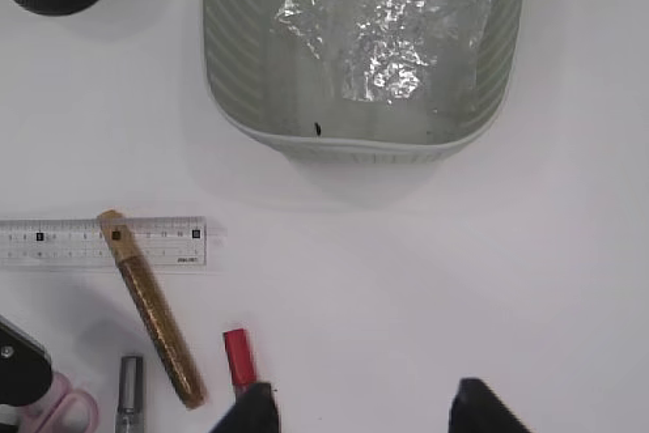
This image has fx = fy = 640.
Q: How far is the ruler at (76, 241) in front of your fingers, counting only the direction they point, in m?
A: In the pointing direction, the distance still to close between the jaws and the ruler at (76, 241) is 0.275 m.
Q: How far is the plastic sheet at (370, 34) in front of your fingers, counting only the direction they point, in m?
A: In the pointing direction, the distance still to close between the jaws and the plastic sheet at (370, 34) is 0.312 m.
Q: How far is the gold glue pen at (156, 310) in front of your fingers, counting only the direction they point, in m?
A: In the pointing direction, the distance still to close between the jaws and the gold glue pen at (156, 310) is 0.242 m.
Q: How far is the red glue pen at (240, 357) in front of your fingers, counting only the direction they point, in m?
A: In the pointing direction, the distance still to close between the jaws and the red glue pen at (240, 357) is 0.227 m.
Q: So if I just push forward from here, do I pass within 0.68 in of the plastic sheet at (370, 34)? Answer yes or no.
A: No.
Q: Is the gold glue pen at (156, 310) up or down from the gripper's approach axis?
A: In gripper coordinates, the vertical direction toward the gold glue pen at (156, 310) is down.
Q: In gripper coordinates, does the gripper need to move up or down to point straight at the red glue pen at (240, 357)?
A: In the tool frame, the vertical direction toward the red glue pen at (240, 357) is down.
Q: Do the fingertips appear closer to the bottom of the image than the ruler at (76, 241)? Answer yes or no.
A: Yes.
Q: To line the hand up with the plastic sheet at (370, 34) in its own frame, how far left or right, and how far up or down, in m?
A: The alignment correction needed for the plastic sheet at (370, 34) in the gripper frame is 0.012 m to the right and 0.039 m up.
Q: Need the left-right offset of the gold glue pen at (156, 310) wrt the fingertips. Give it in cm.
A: The horizontal offset in the image from the tool tip to the gold glue pen at (156, 310) is 11.8 cm to the left.
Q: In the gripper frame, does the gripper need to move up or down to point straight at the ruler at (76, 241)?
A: For pointing at the ruler at (76, 241), the required vertical shift in the end effector's frame is down.
